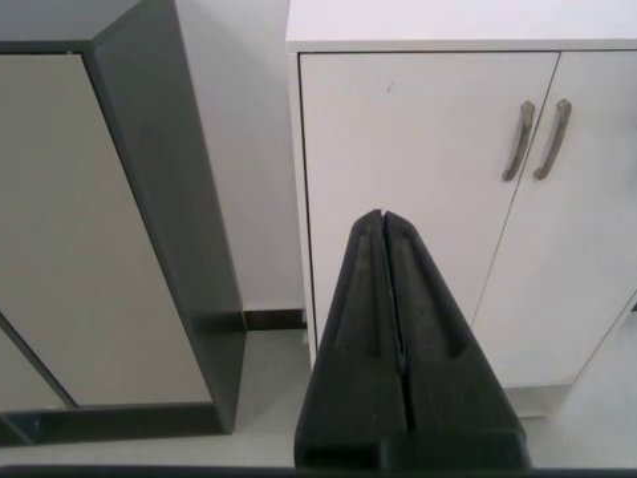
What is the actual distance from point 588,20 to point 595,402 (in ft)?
2.65

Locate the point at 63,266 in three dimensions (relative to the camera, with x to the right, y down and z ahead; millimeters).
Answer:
(-317, 34, 554)

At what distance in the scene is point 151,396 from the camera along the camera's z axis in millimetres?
760

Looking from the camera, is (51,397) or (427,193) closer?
(427,193)

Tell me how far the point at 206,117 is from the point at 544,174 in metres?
0.52

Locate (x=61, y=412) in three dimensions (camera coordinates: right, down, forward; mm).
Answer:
(-501, 340, 865)

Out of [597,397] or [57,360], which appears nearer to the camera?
[57,360]

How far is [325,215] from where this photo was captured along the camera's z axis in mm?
506

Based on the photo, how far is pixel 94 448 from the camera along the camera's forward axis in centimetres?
86.4

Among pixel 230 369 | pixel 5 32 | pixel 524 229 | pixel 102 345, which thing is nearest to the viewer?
pixel 5 32

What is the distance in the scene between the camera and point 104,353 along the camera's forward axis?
0.68 m

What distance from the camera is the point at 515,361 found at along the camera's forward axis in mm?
729

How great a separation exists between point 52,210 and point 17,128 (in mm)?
99

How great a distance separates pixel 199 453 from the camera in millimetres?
851

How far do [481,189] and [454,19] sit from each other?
18.1cm

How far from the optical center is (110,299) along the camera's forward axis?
596mm

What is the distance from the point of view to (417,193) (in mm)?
487

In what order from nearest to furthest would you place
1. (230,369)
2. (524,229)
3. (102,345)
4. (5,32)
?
(5,32), (524,229), (102,345), (230,369)

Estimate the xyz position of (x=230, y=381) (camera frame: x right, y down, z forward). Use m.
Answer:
(-0.175, 0.287, 0.871)

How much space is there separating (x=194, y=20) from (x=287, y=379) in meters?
0.72

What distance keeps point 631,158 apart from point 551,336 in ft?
1.10

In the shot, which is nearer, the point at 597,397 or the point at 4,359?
the point at 4,359

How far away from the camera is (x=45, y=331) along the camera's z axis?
0.64 m
